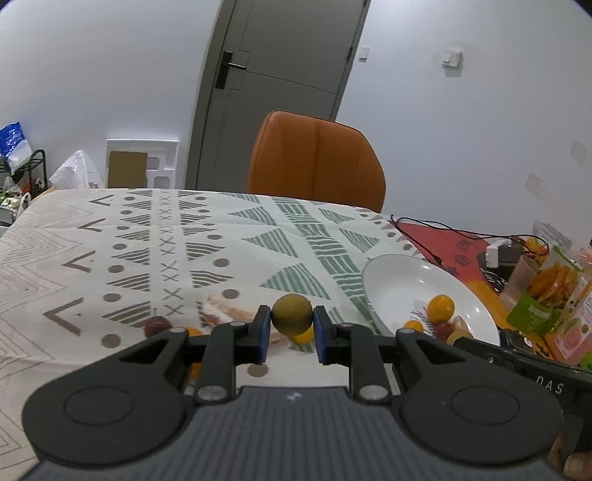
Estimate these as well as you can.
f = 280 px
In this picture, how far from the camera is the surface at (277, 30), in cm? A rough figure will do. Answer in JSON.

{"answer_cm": 119}

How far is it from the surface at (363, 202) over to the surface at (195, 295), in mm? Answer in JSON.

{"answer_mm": 685}

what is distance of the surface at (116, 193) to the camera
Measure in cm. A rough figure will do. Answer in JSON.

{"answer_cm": 38}

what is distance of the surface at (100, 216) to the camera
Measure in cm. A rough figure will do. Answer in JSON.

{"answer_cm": 32}

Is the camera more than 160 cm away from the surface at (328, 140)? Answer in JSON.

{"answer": false}

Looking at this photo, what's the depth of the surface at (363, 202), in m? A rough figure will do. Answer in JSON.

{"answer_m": 0.83}

